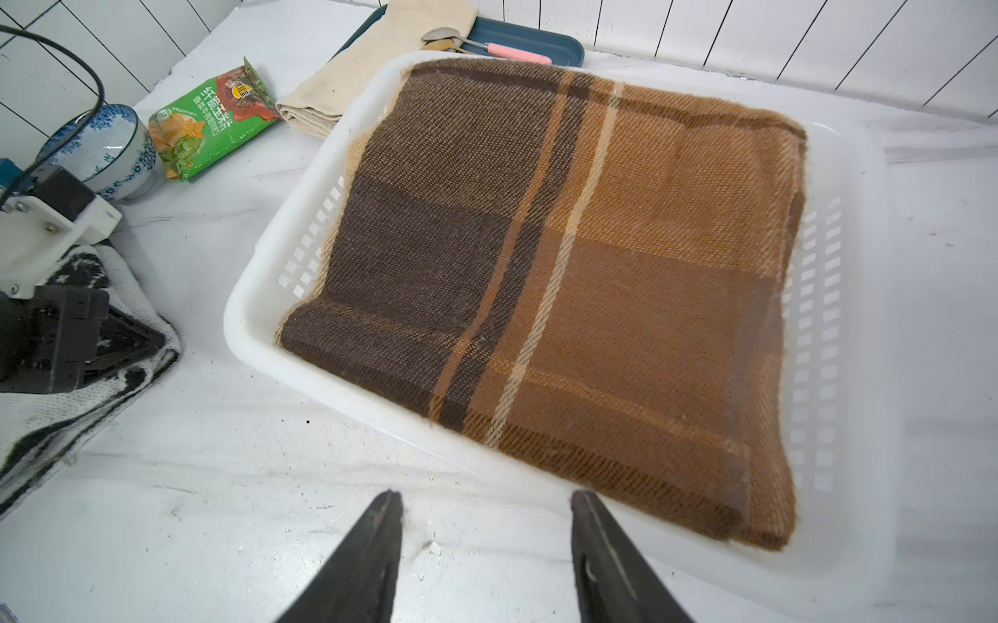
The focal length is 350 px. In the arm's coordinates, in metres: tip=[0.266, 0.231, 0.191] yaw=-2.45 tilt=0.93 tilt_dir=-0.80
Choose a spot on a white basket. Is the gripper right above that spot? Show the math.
White basket: at (260, 302)
Where the gripper would land: (515, 503)
Offset right in the image: about -0.165 m
Offset up in the image: about 0.109 m
Image right, in the arm's axes = (cos(yaw), sin(yaw)) = (cos(-2.45), sin(-2.45)) = (-0.770, -0.638)
Image up, in the arm's axes = (-sin(yaw), cos(yaw)) = (0.638, -0.770)
Move = offset right * image right + offset up * image up = -0.165 * (-0.770, -0.638) + 0.109 * (0.638, -0.770) = (0.197, 0.021) m
New position = tip + move = (0.266, 0.231) + (0.197, 0.021) = (0.463, 0.252) m
Length of the move = sqrt(0.197^2 + 0.021^2) = 0.198 m
Lined up (within 0.02 m)? 0.198 >= 0.02, so no
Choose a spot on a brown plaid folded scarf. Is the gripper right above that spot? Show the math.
Brown plaid folded scarf: at (566, 259)
Where the gripper would land: (515, 503)
Offset right in the image: about 0.036 m
Offset up in the image: about 0.121 m
Image right, in the arm's axes = (cos(yaw), sin(yaw)) = (cos(-2.45), sin(-2.45)) = (-0.770, -0.638)
Image up, in the arm's axes = (-sin(yaw), cos(yaw)) = (0.638, -0.770)
Move = offset right * image right + offset up * image up = 0.036 * (-0.770, -0.638) + 0.121 * (0.638, -0.770) = (0.049, -0.116) m
New position = tip + move = (0.266, 0.231) + (0.049, -0.116) = (0.315, 0.115) m
Length of the move = sqrt(0.049^2 + (-0.116)^2) = 0.126 m
Lined up (within 0.02 m)? 0.126 >= 0.02, so no
